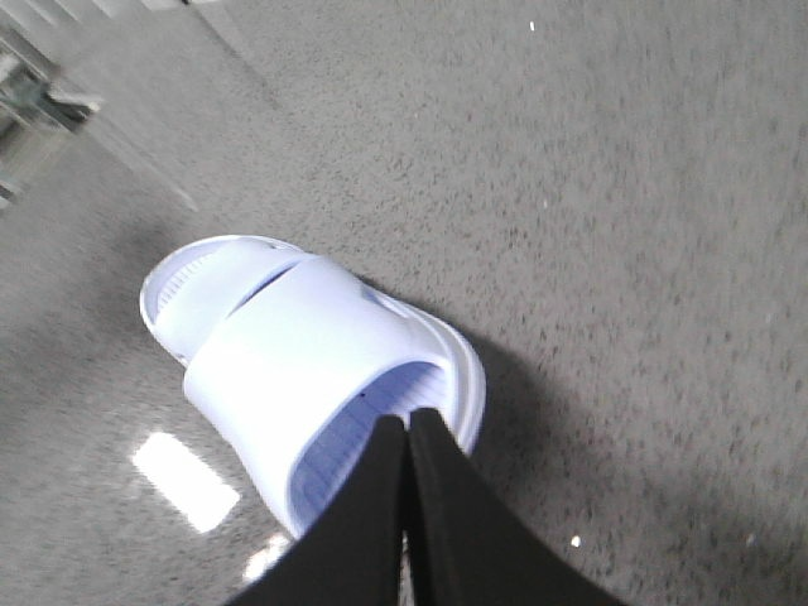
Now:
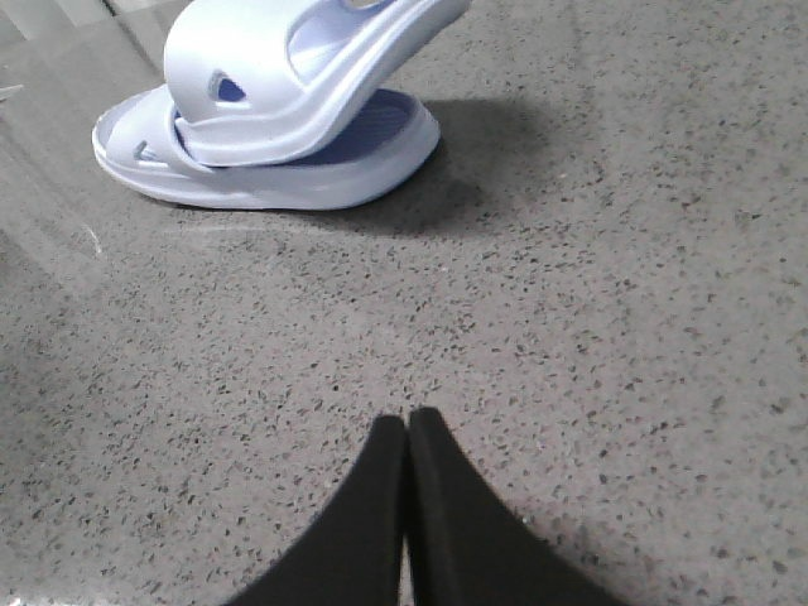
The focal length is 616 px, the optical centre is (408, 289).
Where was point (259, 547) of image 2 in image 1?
out of view
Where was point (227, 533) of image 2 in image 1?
out of view
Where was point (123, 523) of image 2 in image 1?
out of view
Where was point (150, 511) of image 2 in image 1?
out of view
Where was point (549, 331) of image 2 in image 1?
out of view
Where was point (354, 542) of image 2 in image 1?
on the gripper
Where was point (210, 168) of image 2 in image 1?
hidden
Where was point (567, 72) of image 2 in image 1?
[606, 350]
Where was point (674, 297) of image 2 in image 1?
out of view
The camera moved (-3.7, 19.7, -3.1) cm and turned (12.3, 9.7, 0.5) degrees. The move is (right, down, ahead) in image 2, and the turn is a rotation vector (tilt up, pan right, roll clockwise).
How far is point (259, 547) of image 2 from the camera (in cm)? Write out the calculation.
Match in image 1: out of view, so can't triangulate
Estimated depth ≈ 18.8 cm
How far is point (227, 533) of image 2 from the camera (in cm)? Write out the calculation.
Match in image 1: out of view, so can't triangulate
Estimated depth ≈ 19.6 cm
